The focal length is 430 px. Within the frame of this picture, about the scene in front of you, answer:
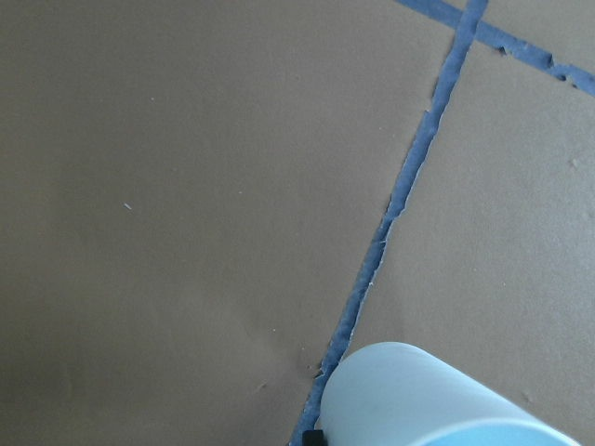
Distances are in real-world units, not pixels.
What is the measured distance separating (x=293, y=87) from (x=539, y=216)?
5.64 inches

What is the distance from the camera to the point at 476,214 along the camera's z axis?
221 mm

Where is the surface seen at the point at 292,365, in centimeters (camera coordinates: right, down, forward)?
(-0.3, 7.0, 21.6)

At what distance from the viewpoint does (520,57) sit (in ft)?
0.716

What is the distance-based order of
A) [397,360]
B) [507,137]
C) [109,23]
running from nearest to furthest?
[397,360] → [109,23] → [507,137]

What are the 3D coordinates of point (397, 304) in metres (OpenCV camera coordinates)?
(0.051, 0.040, 0.220)

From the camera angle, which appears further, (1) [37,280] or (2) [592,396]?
(2) [592,396]

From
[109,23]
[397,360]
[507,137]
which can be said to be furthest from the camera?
[507,137]

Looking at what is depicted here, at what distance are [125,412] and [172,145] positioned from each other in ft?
0.429

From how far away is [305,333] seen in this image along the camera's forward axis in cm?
21.6

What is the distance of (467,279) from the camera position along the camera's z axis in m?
0.223

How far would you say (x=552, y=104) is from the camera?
0.727 feet

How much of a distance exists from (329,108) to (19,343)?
7.26 inches

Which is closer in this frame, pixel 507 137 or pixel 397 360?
pixel 397 360

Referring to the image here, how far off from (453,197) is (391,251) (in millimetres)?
42

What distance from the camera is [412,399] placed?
137 millimetres

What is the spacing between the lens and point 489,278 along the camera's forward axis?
225 mm

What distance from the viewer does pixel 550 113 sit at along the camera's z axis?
22.2 centimetres

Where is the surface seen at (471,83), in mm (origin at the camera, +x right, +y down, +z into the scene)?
(87, -71, 217)

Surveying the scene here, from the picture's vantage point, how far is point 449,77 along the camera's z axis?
21.5 centimetres

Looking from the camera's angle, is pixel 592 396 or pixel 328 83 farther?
pixel 592 396

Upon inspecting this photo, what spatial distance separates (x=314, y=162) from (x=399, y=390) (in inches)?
4.42

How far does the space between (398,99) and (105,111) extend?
139 mm
